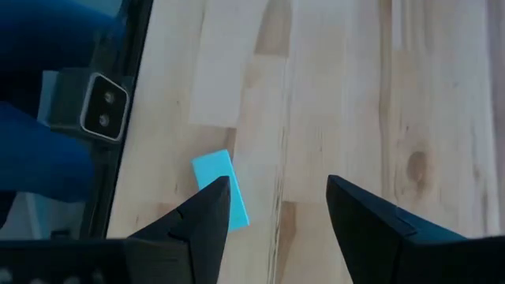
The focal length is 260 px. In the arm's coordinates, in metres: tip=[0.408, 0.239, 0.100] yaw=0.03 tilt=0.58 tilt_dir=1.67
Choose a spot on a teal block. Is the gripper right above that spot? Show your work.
Teal block: pixel (211, 167)
Spot straight below the gripper: (276, 193)
Gap right in the picture: about -0.050 m
Gap up in the picture: about 0.019 m
Picture right, in the arm's axes = (cos(yaw), sin(yaw)) = (cos(0.03), sin(0.03)) = (1.000, 0.030)
Picture up, in the arm's axes = (-sin(yaw), cos(yaw)) = (-0.030, 1.000)
Move = gap right * picture right + gap up * picture up = -0.050 * (1.000, 0.030) + 0.019 * (-0.030, 1.000) = (-0.051, 0.017) m
Target = tip + move = (0.408, 0.239) + (-0.051, 0.017) = (0.357, 0.256) m
Distance to move = sqrt((-0.051)^2 + 0.017^2) = 0.054 m
Lined up (within 0.02 m)? 0.054 >= 0.02, so no
